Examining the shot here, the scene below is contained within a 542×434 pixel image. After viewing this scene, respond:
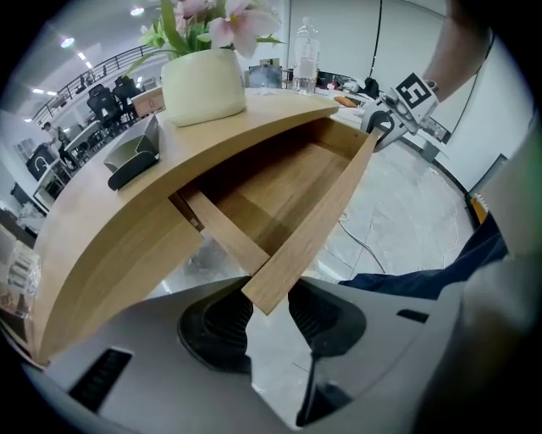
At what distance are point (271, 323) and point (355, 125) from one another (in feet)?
5.760

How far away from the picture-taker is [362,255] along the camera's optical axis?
490 millimetres

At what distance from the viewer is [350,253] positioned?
49.8 centimetres

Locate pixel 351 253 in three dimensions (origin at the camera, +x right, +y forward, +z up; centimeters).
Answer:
(36.3, 49.9, -16.7)

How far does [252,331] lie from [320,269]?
0.339 meters

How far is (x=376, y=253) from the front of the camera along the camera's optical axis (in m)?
0.489

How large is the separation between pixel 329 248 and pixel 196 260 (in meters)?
0.603

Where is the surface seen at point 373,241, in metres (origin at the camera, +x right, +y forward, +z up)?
(0.508, 0.524, -0.127)

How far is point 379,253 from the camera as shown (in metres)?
0.487

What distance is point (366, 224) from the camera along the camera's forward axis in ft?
1.890

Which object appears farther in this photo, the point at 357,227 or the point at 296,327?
the point at 357,227

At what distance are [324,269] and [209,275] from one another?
484 millimetres

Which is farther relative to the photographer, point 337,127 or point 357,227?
point 357,227

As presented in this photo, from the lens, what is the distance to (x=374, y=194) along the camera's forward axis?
2.258 ft

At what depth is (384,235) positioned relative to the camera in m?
0.538

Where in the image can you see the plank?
(318, 217)

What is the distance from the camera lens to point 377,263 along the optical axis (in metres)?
0.467
